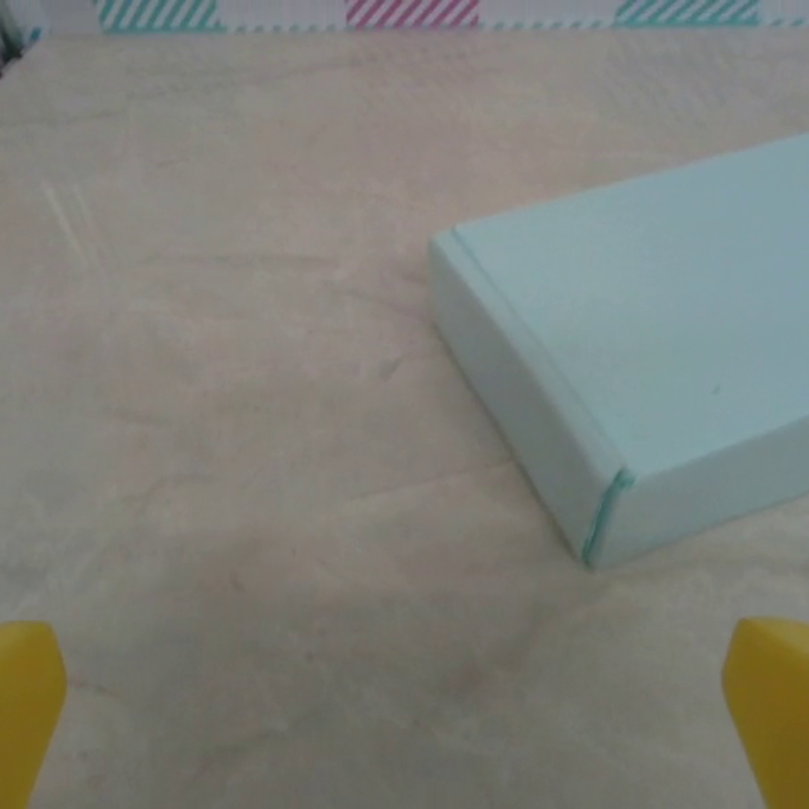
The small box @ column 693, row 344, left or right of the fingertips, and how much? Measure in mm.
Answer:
right by 79
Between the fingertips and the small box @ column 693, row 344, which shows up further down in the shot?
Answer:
the fingertips
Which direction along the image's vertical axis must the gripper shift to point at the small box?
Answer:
up
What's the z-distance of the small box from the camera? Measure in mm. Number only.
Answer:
171
